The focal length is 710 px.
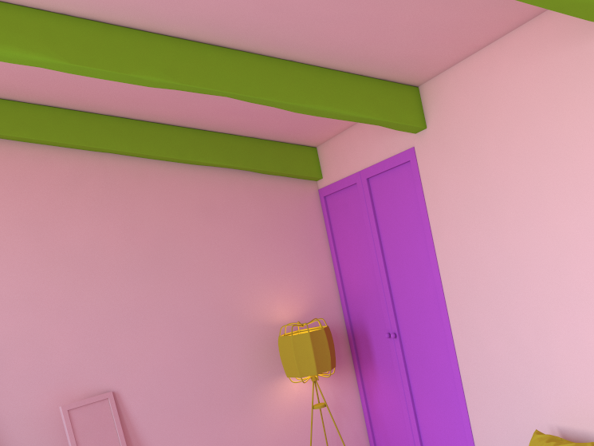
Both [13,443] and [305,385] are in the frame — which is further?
[305,385]

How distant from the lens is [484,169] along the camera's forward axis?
4.17 m

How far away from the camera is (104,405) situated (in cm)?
541

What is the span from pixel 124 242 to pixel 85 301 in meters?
0.55

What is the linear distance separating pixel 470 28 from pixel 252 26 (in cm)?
117

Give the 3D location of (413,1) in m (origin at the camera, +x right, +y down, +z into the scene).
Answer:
(0.57, -1.09, 3.52)

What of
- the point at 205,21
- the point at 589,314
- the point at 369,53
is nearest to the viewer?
the point at 589,314

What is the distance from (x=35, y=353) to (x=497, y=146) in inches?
144

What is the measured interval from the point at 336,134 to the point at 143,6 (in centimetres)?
240

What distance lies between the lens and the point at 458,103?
430 centimetres

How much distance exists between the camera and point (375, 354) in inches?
232

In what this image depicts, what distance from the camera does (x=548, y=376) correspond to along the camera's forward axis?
3.90 m

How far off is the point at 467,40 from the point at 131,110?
272 centimetres

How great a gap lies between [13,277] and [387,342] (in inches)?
115

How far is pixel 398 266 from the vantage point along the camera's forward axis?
17.4ft

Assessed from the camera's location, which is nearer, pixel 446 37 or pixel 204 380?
pixel 446 37

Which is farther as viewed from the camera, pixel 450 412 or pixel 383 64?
pixel 450 412

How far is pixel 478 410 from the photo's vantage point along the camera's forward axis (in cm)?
459

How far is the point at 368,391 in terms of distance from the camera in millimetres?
6121

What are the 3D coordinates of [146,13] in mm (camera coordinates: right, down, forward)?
(-792, -1099, 3847)

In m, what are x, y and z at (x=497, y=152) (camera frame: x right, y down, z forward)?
(1.15, -0.40, 4.03)

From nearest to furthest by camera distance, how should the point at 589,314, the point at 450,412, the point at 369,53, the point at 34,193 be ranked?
the point at 589,314
the point at 369,53
the point at 450,412
the point at 34,193

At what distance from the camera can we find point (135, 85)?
16.3ft
